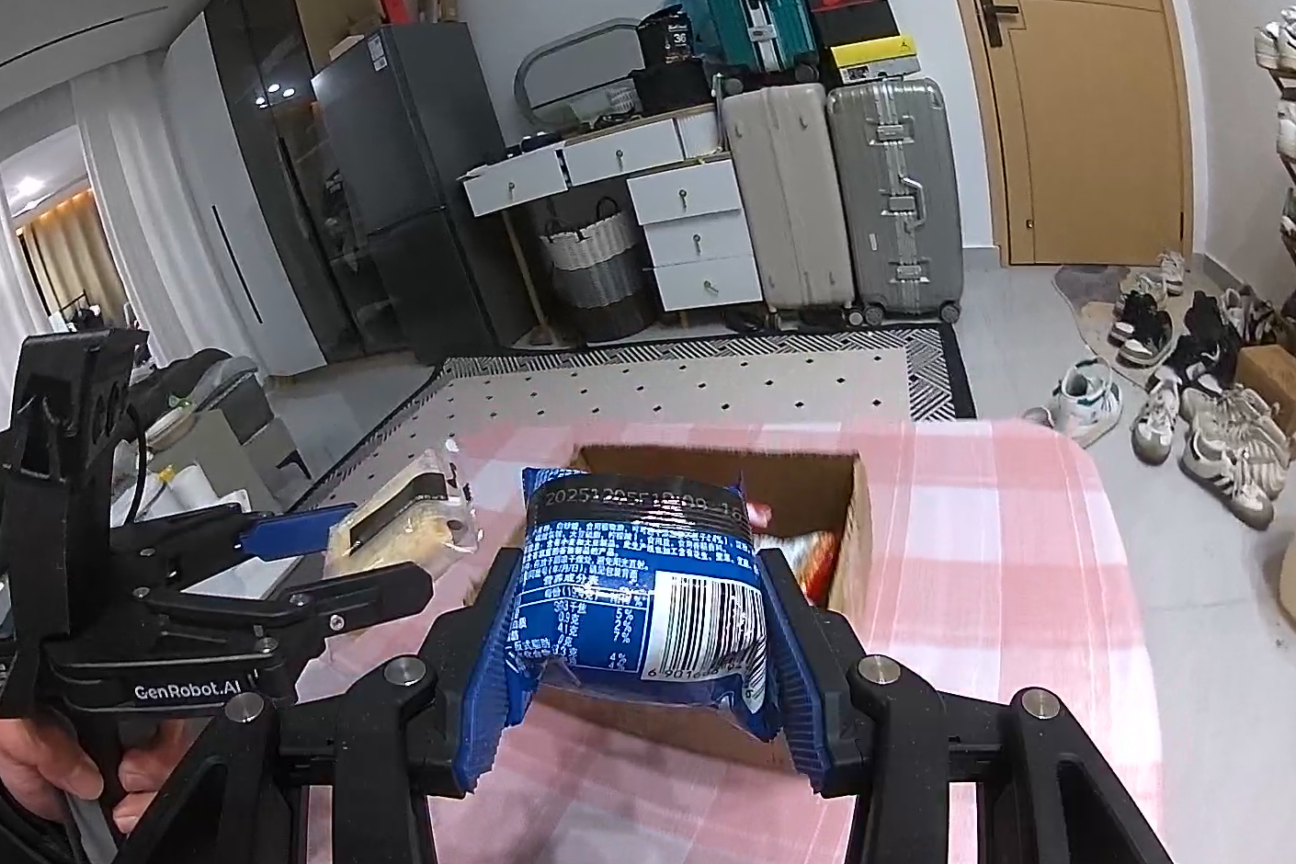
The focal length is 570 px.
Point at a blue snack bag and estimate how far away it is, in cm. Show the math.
Location: (641, 579)
Opposite edges: (516, 595), (764, 610)
Span in pixels = √((764 - 516)² + (610 - 595)²) = 248 px
Real span ≈ 4.4 cm
Distance = focal length · real span / span in pixels = 570 · 4.4 / 248 = 10.1 cm
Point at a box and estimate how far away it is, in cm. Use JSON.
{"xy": [814, 493], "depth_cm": 33.2}
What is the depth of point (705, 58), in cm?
146.3
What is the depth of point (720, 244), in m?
1.680
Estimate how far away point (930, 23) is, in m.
1.409
